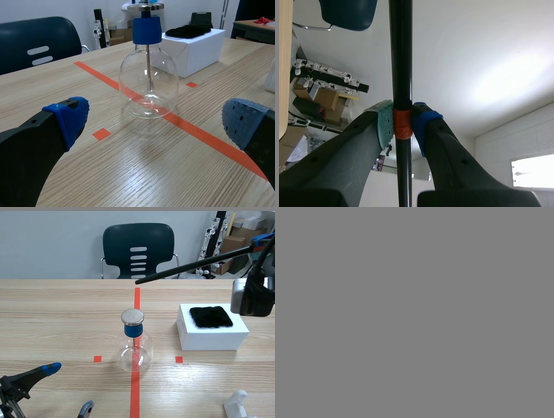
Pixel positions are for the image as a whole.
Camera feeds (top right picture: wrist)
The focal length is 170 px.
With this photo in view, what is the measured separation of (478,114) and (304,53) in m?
2.03

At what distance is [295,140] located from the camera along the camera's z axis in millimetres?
1660

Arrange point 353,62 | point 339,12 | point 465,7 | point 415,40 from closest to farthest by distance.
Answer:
point 339,12 < point 465,7 < point 415,40 < point 353,62

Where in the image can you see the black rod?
(400, 52)

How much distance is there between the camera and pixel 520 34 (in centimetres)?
109.3

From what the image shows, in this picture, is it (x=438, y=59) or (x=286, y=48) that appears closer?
(x=286, y=48)

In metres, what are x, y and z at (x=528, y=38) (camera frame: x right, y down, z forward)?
(0.730, -0.424, 1.109)

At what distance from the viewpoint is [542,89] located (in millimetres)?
1482

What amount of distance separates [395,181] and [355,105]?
1.22m

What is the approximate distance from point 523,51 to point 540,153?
101.0 cm

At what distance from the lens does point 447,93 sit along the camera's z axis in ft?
5.94

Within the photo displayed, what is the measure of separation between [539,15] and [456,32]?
0.49m

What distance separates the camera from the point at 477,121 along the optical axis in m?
2.22

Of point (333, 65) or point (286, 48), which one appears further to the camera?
point (333, 65)

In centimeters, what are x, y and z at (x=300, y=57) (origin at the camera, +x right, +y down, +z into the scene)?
(-119.5, -45.7, 167.2)

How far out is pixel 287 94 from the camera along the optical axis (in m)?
0.46

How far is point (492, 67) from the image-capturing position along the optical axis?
1373mm

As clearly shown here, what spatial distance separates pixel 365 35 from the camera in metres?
1.32
